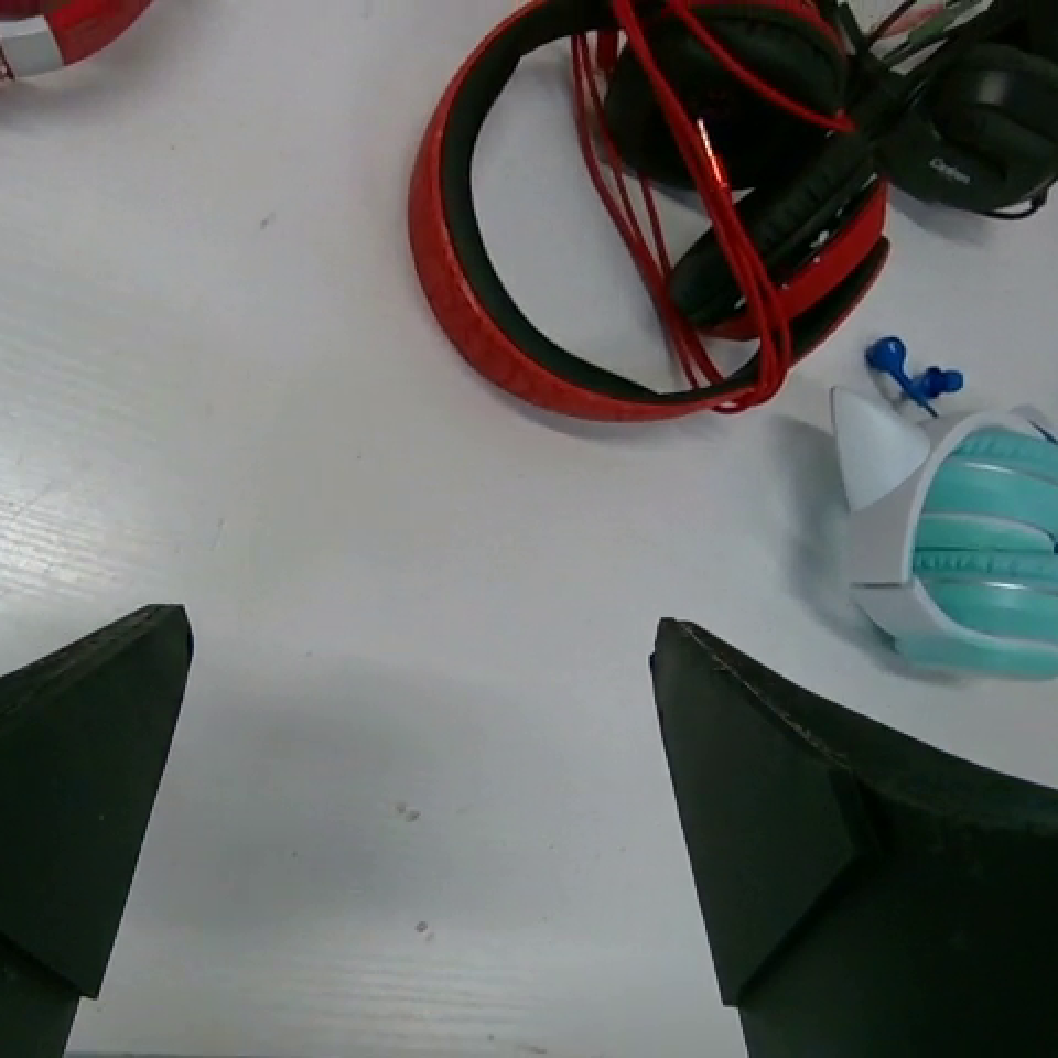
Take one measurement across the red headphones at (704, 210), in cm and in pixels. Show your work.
True span ≈ 17.1 cm
Opposite edges: (411, 210), (884, 210)
Span in the image = 884 - 411 = 473 px
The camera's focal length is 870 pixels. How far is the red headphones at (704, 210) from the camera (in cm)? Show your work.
Distance from the camera = focal length · true span / span in the image = 870 · 17.1 / 473 = 31.5 cm
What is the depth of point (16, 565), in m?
0.257
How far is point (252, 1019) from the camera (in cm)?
27.5
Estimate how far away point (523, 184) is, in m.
0.345
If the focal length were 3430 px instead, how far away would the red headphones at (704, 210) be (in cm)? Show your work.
Distance from the camera = focal length · true span / span in the image = 3430 · 17.1 / 473 = 124.0 cm
